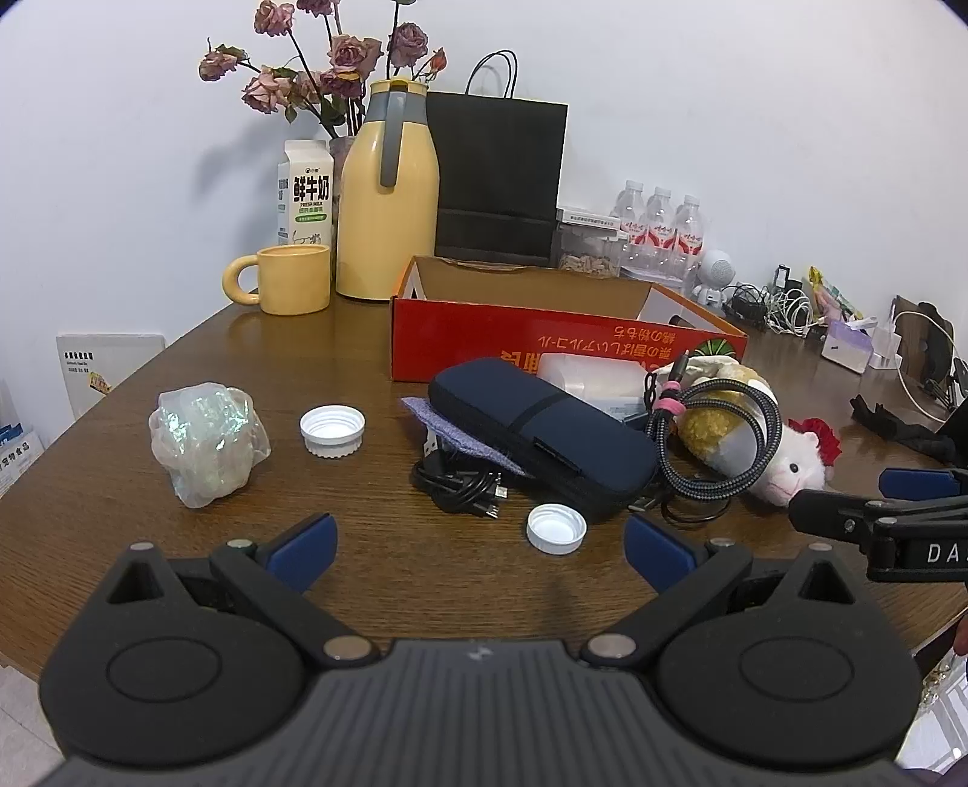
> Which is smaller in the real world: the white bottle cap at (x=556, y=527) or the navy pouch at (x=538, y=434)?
The white bottle cap
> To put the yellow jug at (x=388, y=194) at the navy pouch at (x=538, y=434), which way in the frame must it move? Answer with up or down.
Down
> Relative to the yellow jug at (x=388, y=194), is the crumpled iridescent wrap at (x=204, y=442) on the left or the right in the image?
Left
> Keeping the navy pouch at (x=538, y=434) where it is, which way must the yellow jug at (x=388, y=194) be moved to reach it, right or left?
Right
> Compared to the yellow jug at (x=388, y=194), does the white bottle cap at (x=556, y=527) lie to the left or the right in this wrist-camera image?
Right
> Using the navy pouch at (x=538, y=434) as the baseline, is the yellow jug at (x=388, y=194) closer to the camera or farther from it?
Farther
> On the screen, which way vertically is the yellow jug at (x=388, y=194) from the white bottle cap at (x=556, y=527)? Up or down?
Up
